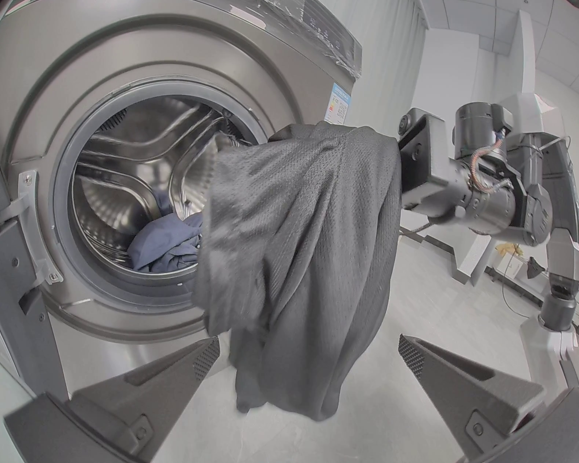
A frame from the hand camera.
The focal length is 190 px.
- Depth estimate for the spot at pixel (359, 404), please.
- roughly 350 mm
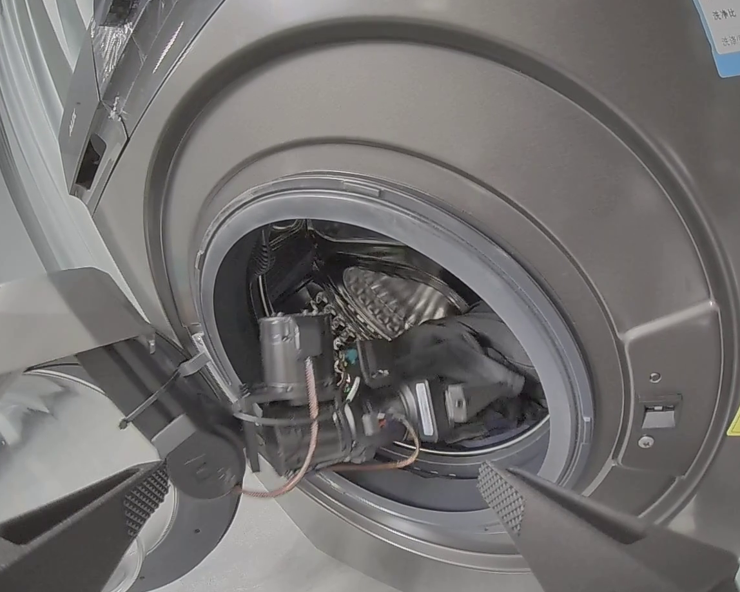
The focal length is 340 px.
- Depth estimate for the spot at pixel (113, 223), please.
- roughly 287 mm
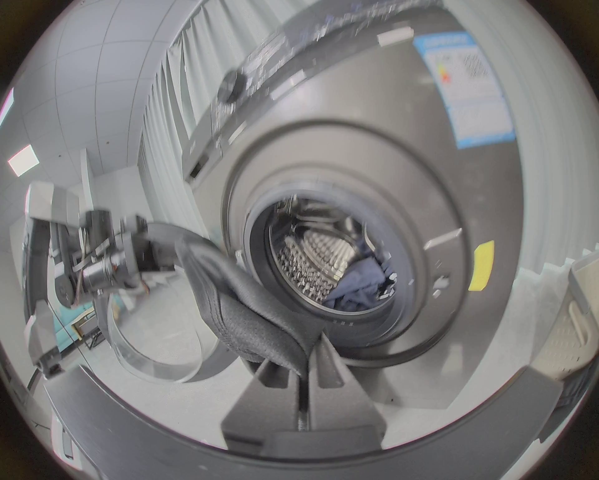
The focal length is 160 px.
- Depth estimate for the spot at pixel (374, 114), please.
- roughly 118 mm
